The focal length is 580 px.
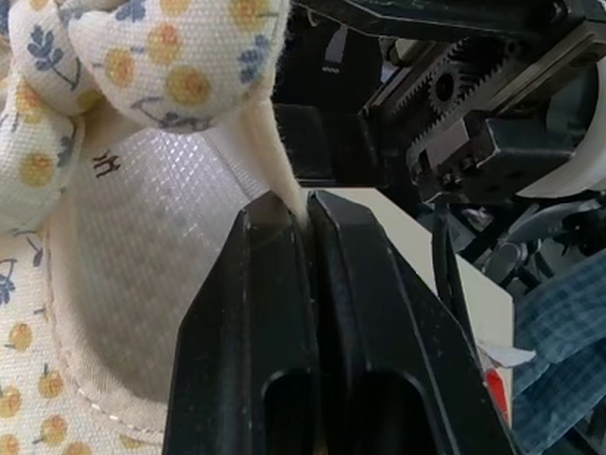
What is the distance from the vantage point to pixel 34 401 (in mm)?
103

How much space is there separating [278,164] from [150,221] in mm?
40

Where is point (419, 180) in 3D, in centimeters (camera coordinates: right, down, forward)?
(3.2, -1.3, 16.3)

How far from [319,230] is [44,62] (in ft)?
0.145

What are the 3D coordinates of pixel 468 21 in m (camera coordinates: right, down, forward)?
(0.034, -0.042, 0.119)

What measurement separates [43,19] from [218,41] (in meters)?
0.029

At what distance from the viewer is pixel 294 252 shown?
2.93 inches

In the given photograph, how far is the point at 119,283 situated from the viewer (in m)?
0.115

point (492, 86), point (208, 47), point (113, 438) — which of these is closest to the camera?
point (208, 47)

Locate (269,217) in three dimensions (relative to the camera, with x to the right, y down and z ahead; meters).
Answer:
(-0.005, -0.002, 0.085)

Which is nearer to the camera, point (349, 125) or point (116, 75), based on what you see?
point (116, 75)

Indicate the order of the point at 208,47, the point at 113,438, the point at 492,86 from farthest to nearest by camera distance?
the point at 492,86
the point at 113,438
the point at 208,47

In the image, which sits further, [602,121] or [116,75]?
[602,121]

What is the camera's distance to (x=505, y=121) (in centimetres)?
14.5

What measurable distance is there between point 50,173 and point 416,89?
10.7 cm

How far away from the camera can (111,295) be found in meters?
0.114

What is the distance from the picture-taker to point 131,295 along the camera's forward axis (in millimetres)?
115

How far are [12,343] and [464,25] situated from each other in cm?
10.8

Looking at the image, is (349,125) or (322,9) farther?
(349,125)

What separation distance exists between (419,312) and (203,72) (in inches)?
1.41

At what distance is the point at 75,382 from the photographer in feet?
0.335

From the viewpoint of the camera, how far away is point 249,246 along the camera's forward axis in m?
0.075

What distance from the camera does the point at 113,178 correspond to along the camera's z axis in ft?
0.381
